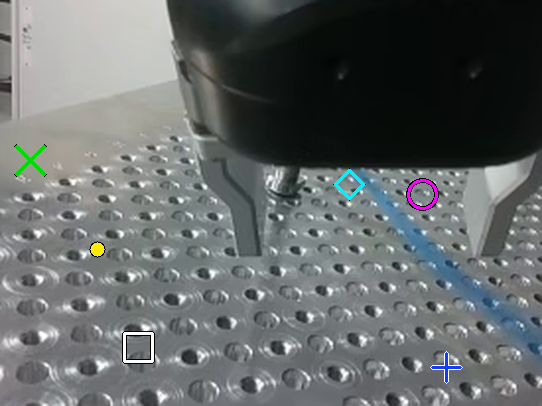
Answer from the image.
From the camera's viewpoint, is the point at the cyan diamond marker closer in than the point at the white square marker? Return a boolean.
False

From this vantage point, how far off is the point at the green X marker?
276 millimeters.

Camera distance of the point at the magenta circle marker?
334 millimeters.

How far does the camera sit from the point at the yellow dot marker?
223 millimeters.

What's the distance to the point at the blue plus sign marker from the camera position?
201 millimeters.

